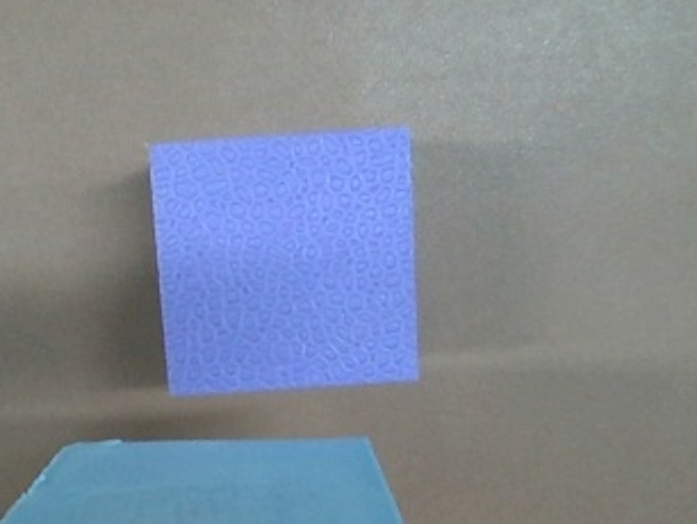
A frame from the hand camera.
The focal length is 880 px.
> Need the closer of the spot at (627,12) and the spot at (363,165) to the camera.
spot at (363,165)
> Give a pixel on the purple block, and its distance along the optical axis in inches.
(290,258), 8.0 inches
